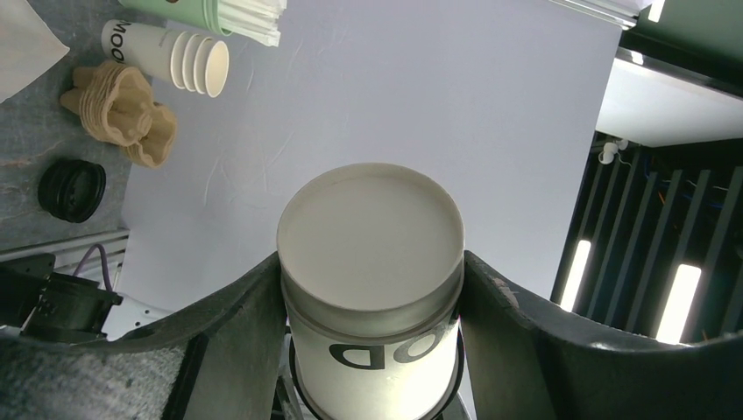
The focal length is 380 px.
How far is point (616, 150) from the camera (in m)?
2.23
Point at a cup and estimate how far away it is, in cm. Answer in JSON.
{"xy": [370, 235], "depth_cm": 12.6}
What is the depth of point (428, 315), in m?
0.12
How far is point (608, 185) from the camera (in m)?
2.33
